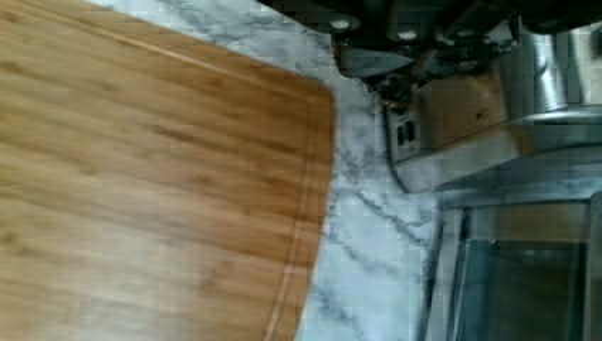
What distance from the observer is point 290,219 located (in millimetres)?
365

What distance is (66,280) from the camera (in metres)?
0.310

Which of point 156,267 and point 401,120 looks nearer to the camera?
point 156,267

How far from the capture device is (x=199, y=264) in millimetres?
337

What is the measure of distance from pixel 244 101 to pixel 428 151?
0.156 metres

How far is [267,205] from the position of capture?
36.2cm

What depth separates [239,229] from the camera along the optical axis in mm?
351

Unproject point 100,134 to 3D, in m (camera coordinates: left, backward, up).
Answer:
(0.158, -0.335, 0.024)

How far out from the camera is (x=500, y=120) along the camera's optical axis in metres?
0.269

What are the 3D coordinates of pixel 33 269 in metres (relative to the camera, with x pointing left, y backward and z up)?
(0.191, -0.306, -0.072)

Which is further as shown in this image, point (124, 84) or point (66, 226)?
point (124, 84)

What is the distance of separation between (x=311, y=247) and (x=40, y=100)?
0.237m

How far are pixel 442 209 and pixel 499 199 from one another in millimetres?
67

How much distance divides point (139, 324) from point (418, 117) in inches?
10.27

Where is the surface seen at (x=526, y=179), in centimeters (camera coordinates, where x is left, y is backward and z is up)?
(-21.0, -42.4, -1.3)

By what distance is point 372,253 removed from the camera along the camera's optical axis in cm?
39.9

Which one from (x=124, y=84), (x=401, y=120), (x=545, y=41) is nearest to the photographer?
(x=545, y=41)

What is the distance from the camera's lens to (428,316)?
15.86 inches

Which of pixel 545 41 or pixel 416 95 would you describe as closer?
pixel 545 41

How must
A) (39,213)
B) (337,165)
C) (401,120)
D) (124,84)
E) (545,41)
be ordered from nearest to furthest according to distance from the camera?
(545,41), (39,213), (124,84), (401,120), (337,165)

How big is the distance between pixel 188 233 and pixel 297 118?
0.436 ft

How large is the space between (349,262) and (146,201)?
180 mm

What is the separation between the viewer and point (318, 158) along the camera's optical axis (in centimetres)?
38.2
